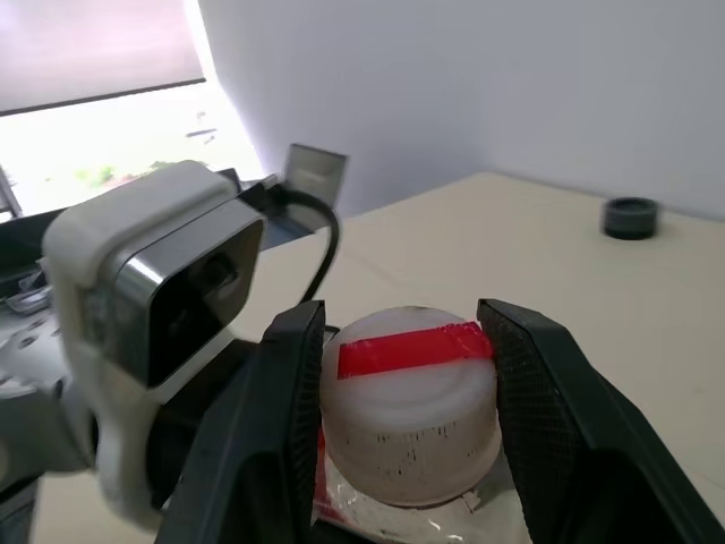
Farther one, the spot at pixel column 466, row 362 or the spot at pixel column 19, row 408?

The spot at pixel column 19, row 408

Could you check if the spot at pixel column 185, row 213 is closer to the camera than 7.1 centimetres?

No

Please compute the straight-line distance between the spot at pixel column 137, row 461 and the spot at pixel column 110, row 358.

4.0 centimetres

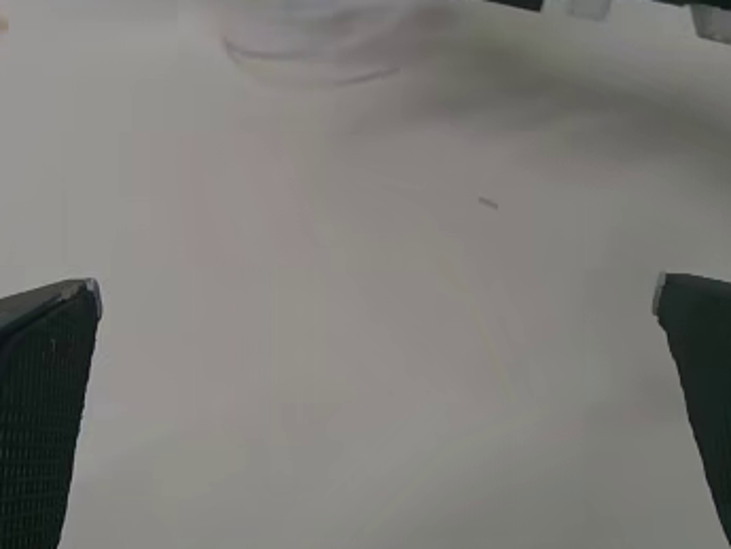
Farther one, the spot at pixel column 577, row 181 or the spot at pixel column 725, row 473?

The spot at pixel column 577, row 181

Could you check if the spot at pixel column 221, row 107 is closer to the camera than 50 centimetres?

Yes

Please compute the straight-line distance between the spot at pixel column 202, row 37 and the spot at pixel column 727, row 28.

15.9 centimetres

